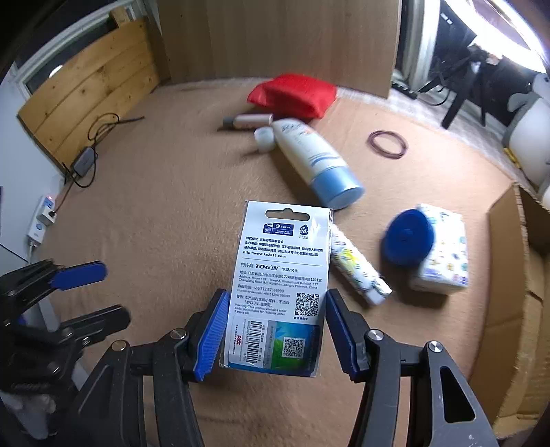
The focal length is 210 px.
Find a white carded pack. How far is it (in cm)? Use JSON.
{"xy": [275, 320], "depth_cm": 10.9}
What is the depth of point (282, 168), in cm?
22.5
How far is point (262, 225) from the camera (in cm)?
12.9
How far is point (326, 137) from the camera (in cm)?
24.0
